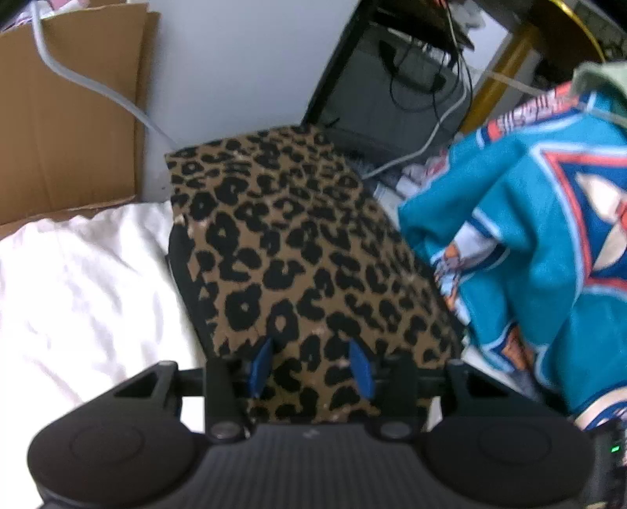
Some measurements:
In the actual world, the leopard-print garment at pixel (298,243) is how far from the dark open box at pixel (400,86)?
47.7 centimetres
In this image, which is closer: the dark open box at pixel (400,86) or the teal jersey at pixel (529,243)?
The teal jersey
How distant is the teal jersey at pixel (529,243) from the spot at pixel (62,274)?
40.9 centimetres
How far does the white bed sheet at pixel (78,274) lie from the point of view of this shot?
17.9 centimetres
